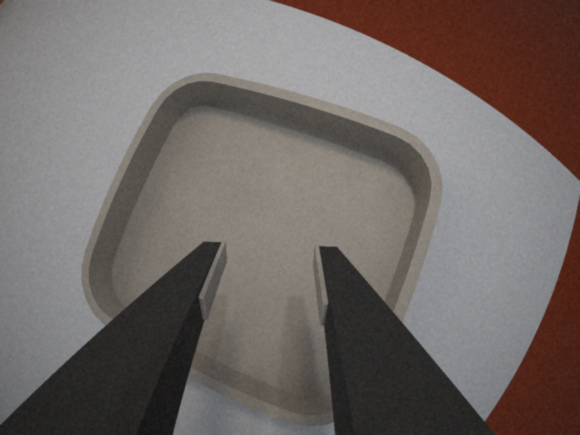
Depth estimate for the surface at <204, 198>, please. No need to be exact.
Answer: 20 cm
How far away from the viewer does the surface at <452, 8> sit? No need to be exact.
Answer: 106 cm
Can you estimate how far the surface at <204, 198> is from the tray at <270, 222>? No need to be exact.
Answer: 5 cm
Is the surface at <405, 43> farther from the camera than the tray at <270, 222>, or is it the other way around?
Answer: the surface at <405, 43>
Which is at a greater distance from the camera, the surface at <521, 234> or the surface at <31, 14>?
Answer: the surface at <31, 14>
